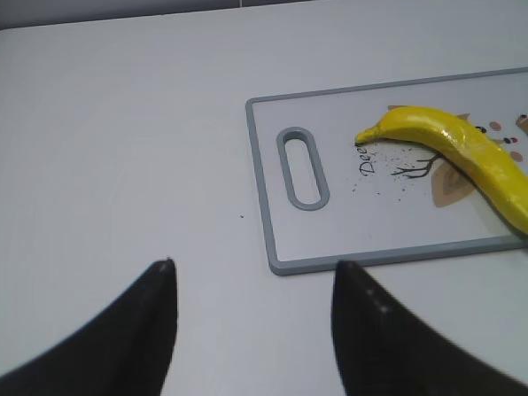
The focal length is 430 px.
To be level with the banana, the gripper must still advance 31.3 cm.
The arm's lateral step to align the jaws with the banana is 17.9 cm to the right.
